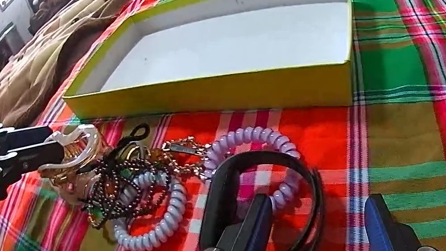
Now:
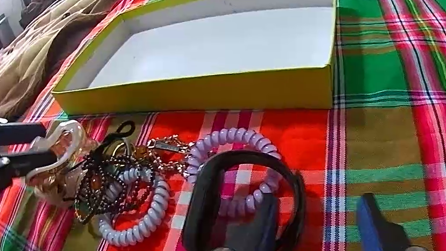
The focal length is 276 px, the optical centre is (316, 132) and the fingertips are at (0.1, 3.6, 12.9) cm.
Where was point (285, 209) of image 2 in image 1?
[307, 211]
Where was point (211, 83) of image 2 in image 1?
[226, 82]
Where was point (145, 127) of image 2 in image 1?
[159, 129]
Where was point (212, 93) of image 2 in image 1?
[228, 92]
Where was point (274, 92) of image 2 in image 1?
[291, 90]
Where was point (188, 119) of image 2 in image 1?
[204, 120]
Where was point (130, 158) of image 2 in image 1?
[145, 162]
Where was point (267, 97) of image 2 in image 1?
[285, 95]
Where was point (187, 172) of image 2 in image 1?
[204, 175]
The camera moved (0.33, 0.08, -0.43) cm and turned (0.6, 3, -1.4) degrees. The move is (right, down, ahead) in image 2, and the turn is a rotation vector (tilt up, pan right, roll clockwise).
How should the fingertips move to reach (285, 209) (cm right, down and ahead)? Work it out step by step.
Same point in image 1: (307, 211)
Lens distortion: small
With the camera's turn undone = (307, 211) rotated by (-0.6, -3, 1.4) degrees = (290, 214)
Shift in x = 290 − 285 = 5 px, too small to triangulate
Estimated depth ≈ 13.5 cm
Right of the camera = (x − centre x) × depth ÷ focal length = (285 − 316) × 13.5 ÷ 276 = -1.5 cm
Down from the camera = (y − centre y) × depth ÷ focal length = (209 − 132) × 13.5 ÷ 276 = 3.8 cm
Offset = (right, down, depth) − fingertips = (-1.5, 3.8, 13.5) − (0.1, 3.6, 12.9) = (-1.6, 0.2, 0.6) cm
Between the fingers? maybe
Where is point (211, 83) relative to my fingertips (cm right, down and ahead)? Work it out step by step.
Same point in image 1: (226, 82)
Lens distortion: small
With the camera's turn undone = (226, 82) rotated by (-0.6, -3, 1.4) degrees = (211, 82)
Shift in y = 82 − 83 = -1 px, too small to triangulate
Estimated depth ≈ 15.7 cm
Right of the camera ≈ -6.4 cm
Down from the camera ≈ -3.0 cm
Offset = (right, down, depth) − fingertips = (-6.4, -3.0, 15.7) − (0.1, 3.6, 12.9) = (-6.5, -6.6, 2.8) cm
Between the fingers? no
